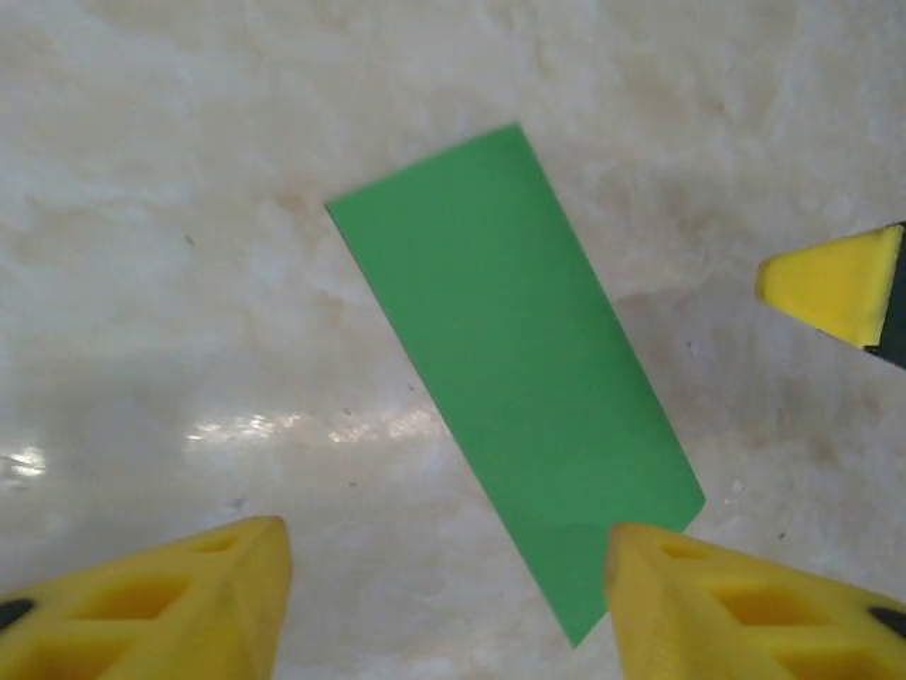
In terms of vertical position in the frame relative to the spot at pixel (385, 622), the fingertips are further up.
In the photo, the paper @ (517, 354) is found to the right of the gripper.
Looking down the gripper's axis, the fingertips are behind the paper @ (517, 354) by 13.4 centimetres.
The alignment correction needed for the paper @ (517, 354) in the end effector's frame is 2.8 centimetres to the right and 3.2 centimetres down.
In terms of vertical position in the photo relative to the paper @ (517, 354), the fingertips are further down.
